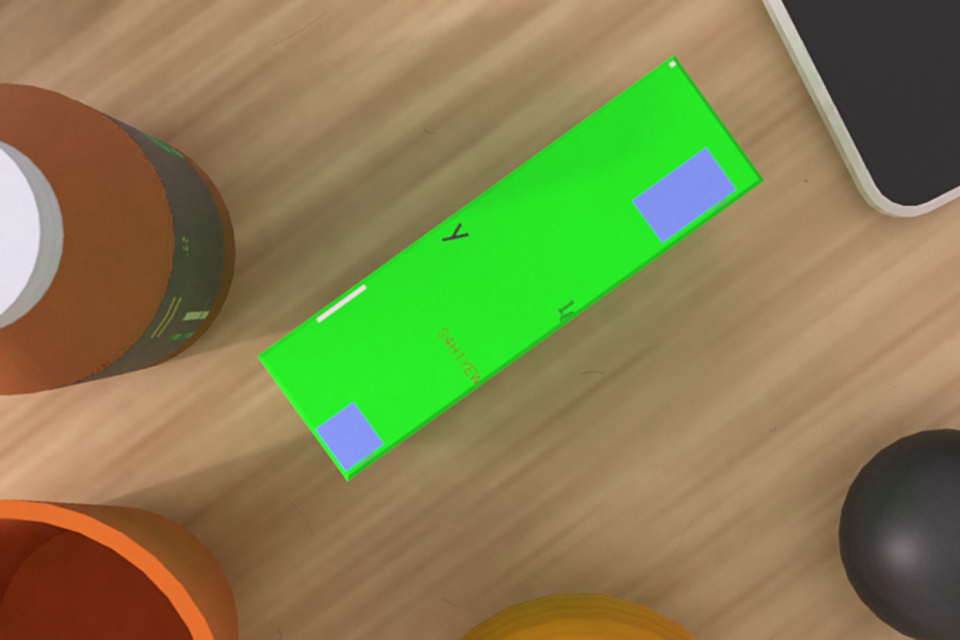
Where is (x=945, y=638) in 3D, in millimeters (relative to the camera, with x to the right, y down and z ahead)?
(89, 61, 317)

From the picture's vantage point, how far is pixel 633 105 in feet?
0.91

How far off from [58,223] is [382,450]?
2.63 inches

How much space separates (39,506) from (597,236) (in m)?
0.10

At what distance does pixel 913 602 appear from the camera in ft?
1.02

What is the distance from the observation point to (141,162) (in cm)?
26.9

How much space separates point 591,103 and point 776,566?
10.4cm

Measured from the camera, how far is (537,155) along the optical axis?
0.28 meters

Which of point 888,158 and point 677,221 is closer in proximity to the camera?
point 677,221

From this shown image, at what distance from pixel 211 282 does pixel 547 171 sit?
80 mm

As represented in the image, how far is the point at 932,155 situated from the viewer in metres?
0.34

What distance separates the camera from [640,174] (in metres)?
0.28

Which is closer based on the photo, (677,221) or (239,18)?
(677,221)

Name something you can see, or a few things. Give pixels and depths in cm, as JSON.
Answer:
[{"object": "box", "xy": [511, 268], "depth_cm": 27.7}]

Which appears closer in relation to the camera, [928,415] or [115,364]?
[115,364]

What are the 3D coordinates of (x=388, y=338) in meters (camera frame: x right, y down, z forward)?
(-0.015, 0.003, 0.277)

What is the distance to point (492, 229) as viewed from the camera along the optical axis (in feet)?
0.91

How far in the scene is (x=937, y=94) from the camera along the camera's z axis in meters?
0.34
